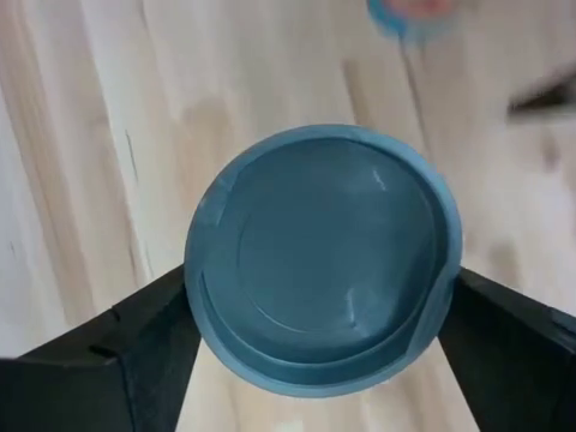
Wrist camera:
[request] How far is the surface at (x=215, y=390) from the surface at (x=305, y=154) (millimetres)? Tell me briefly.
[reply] roughly 247 millimeters
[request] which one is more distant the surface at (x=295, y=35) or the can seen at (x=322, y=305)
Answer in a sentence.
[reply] The surface at (x=295, y=35) is more distant.
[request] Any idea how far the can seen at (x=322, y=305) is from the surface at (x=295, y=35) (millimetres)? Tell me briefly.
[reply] Roughly 238 millimeters in a straight line.
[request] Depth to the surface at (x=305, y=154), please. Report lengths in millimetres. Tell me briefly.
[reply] Somewhere near 98 millimeters.
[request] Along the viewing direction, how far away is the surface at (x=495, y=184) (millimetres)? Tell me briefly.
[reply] 273 millimeters, roughly.
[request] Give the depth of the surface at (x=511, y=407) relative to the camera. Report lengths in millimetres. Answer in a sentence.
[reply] Its depth is about 73 millimeters.
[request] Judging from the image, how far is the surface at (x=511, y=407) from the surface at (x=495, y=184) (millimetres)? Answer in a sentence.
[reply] It's about 232 millimeters.
